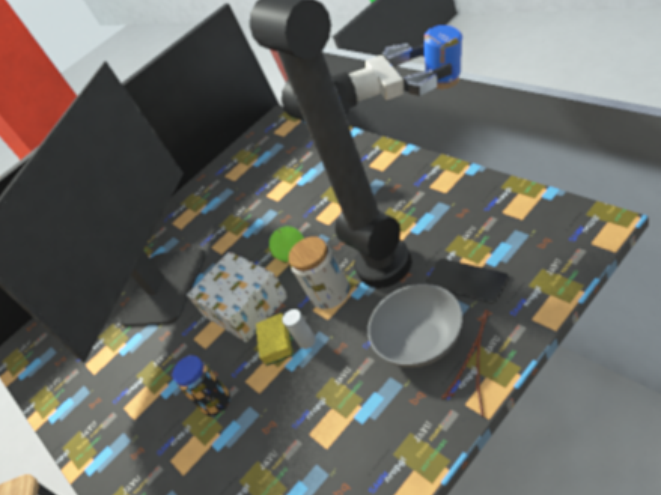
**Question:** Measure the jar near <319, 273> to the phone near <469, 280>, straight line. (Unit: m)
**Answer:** 0.28 m

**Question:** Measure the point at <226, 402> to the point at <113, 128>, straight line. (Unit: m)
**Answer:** 0.66 m

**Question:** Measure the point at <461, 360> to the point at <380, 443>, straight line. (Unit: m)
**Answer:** 0.20 m

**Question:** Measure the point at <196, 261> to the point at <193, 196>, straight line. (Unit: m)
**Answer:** 0.28 m

